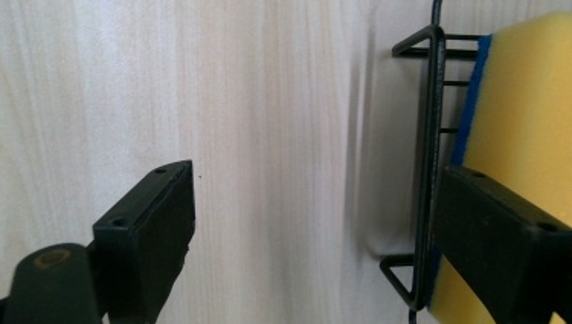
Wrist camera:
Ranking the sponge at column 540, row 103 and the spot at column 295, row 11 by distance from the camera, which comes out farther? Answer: spot at column 295, row 11
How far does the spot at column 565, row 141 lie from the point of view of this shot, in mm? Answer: 98
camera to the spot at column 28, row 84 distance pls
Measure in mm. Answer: 141
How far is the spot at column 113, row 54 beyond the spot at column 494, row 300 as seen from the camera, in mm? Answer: 72
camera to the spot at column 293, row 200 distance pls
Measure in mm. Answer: 163
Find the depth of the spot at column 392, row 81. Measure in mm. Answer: 160
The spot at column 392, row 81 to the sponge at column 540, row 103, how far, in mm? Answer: 69
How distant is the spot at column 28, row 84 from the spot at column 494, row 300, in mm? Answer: 183
